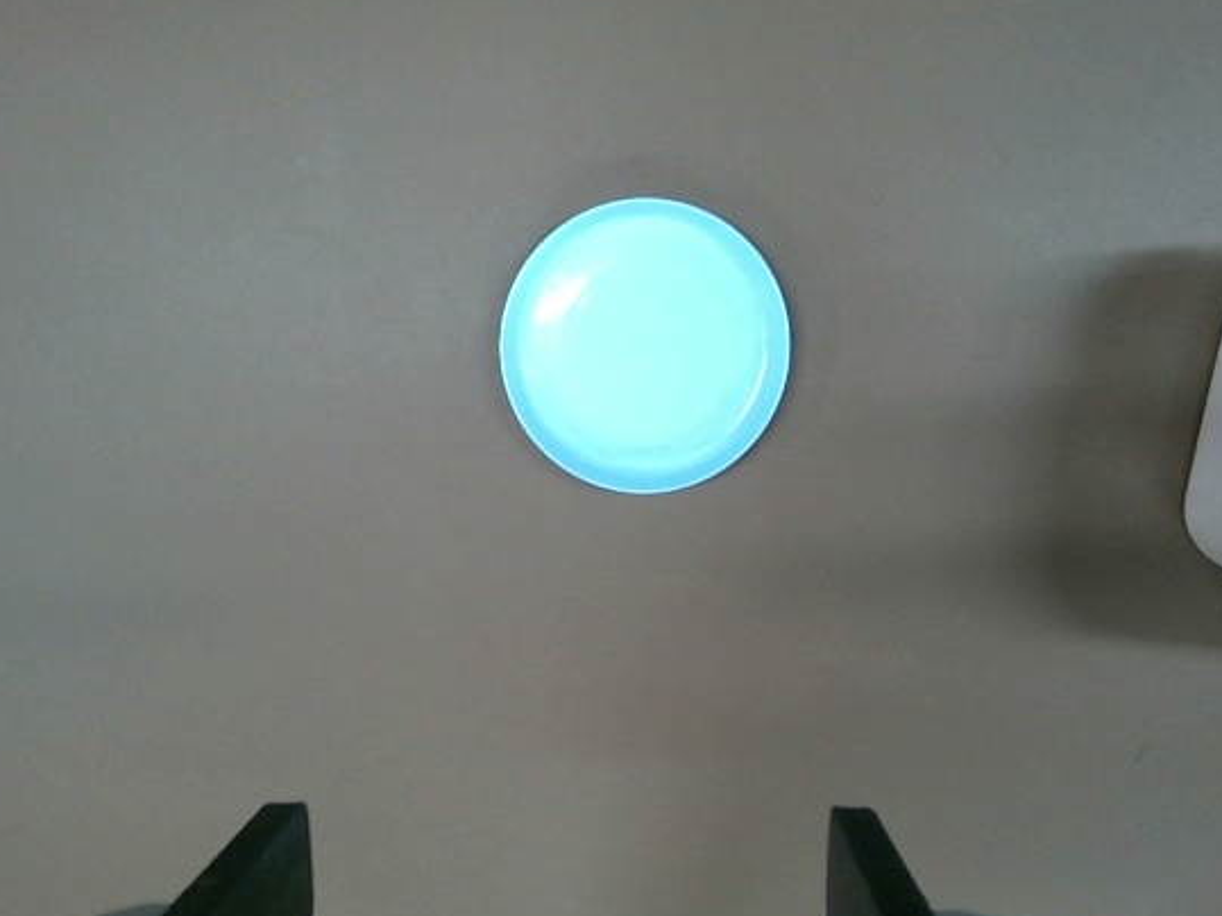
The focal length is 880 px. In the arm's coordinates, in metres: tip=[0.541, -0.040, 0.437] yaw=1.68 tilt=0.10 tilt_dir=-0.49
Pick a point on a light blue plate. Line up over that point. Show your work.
Light blue plate: pixel (645, 323)
Where the gripper would land: (646, 505)
Gap right in the image ≈ 0.001 m
Gap up in the image ≈ 0.121 m
Image right, in the arm's axes = (cos(yaw), sin(yaw)) = (cos(1.68), sin(1.68)) = (-0.109, 0.994)
Image up, in the arm's axes = (-sin(yaw), cos(yaw)) = (-0.994, -0.109)
Move = gap right · image right + gap up · image up = 0.001 · (-0.109, 0.994) + 0.121 · (-0.994, -0.109) = (-0.120, -0.012) m
Goal = tip + move = (0.541, -0.040) + (-0.120, -0.012) = (0.421, -0.052) m
Length of the move = √((-0.120)² + (-0.012)²) = 0.121 m
Already lined up (within 0.02 m)? 0.121 ≥ 0.02, so no
